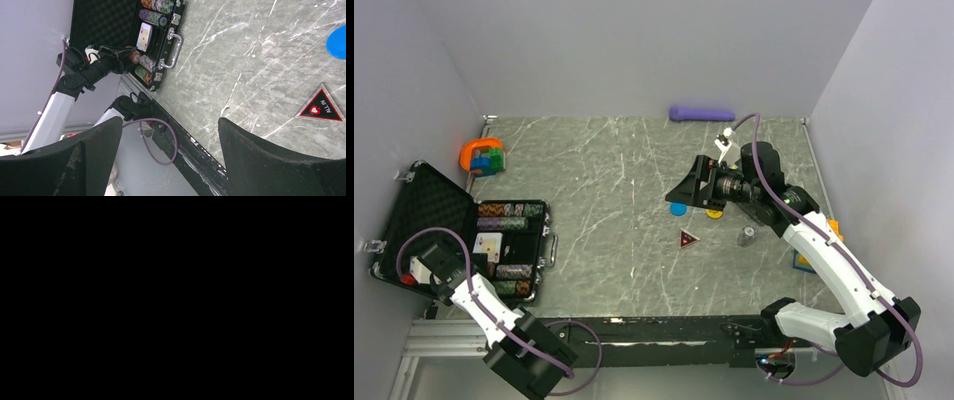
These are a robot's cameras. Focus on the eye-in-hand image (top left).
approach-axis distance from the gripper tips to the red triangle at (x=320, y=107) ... 9 centimeters
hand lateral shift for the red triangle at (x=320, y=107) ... 24 centimeters right
